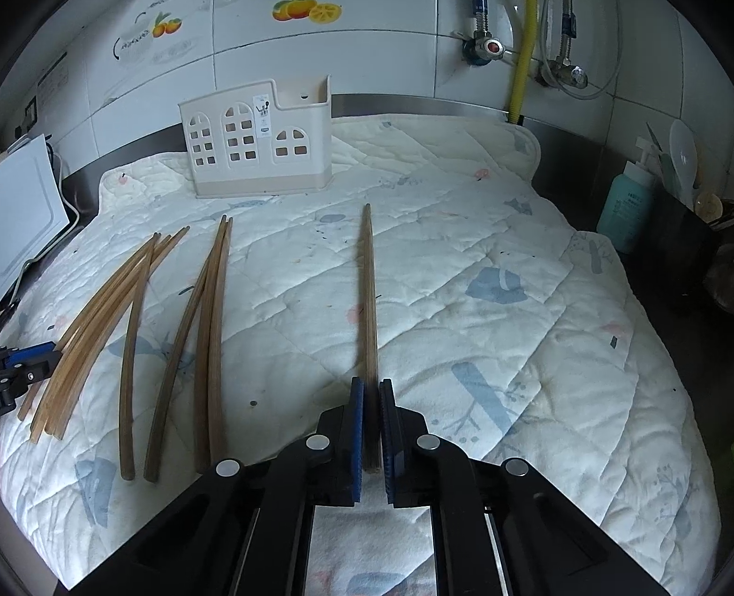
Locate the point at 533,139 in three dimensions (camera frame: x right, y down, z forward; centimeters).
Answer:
(24.2, -23.8, 32.6)

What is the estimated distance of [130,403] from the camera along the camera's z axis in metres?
0.113

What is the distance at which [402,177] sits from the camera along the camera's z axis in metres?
0.358

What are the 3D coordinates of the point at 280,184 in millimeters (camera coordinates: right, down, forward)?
(-102, -135, 312)

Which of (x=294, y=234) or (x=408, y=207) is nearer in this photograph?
(x=294, y=234)

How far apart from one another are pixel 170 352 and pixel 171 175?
0.395m

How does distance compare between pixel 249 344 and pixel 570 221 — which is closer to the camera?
pixel 249 344

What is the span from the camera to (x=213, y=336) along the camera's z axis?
0.472ft

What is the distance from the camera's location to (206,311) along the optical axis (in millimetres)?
159

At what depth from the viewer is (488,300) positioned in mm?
174

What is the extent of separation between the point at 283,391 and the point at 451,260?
5.88 inches

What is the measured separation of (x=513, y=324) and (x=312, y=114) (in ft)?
0.905

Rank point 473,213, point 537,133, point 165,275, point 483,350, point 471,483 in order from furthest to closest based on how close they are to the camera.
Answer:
point 537,133, point 473,213, point 165,275, point 483,350, point 471,483

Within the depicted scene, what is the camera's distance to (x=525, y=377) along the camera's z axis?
130 mm

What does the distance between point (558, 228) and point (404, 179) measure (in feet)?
0.658

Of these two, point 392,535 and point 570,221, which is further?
point 570,221

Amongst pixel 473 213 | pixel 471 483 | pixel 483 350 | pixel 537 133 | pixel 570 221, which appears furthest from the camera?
pixel 537 133

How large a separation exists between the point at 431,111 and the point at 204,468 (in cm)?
44.2

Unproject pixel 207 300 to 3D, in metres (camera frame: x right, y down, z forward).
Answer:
(-0.102, 0.001, 0.166)

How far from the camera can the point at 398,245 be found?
22.4 cm

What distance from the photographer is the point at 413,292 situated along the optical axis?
0.181 m

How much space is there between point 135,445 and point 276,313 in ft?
0.376

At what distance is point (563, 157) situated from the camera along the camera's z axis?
1.131ft
